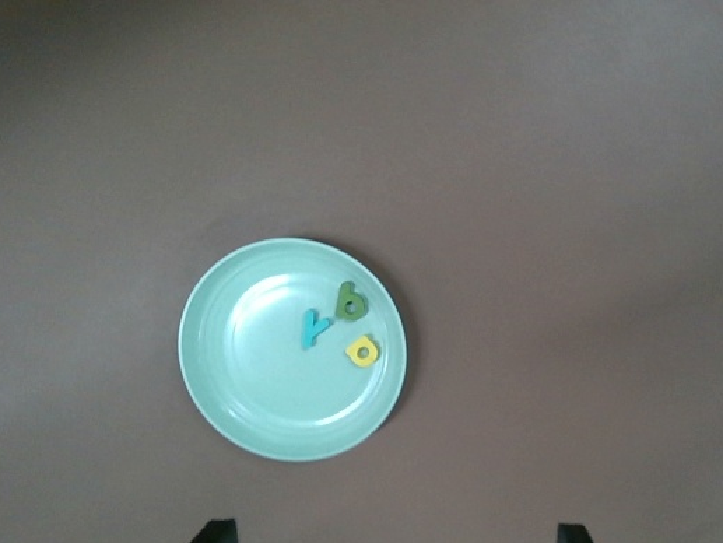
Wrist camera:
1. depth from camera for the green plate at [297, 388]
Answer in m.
I'd estimate 0.495 meters.
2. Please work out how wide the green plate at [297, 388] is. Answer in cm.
Around 19.7 centimeters across.
